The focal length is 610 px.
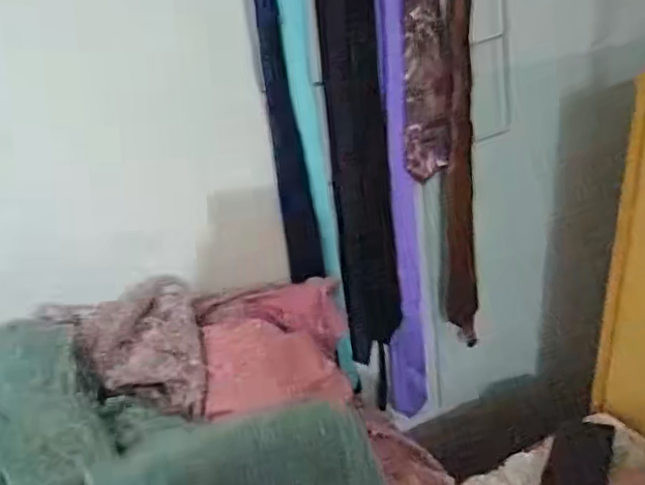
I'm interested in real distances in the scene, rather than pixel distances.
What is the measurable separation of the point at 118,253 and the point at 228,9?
0.457 m

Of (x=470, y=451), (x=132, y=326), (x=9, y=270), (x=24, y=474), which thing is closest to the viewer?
(x=24, y=474)

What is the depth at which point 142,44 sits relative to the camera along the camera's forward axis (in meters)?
1.032

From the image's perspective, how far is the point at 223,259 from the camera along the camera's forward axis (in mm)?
1052

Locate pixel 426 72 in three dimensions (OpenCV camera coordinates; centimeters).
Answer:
(15.9, -26.1, 92.5)

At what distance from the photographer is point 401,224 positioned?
103.1 centimetres

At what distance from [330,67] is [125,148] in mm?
382

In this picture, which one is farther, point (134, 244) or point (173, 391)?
point (134, 244)

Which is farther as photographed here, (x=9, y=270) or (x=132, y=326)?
(x=9, y=270)

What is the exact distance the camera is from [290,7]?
82.4 centimetres

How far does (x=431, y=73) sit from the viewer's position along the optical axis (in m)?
0.928

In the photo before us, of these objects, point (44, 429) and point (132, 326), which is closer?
point (44, 429)

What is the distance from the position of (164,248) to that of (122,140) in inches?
7.60

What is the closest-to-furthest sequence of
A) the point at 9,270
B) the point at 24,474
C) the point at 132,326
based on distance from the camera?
the point at 24,474 < the point at 132,326 < the point at 9,270

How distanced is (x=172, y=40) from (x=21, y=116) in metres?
0.274

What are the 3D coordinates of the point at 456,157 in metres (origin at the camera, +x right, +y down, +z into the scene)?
(0.226, -0.144, 1.020)

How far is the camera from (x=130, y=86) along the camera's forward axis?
1.032 meters

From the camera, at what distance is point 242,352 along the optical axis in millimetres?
809

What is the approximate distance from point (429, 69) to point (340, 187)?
0.226m

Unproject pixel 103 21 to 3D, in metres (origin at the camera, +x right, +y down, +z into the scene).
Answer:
(-0.360, -0.363, 1.007)

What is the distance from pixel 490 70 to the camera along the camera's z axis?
103.7 cm

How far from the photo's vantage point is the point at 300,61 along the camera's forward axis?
0.860 metres

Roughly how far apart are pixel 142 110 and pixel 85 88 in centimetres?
9.3
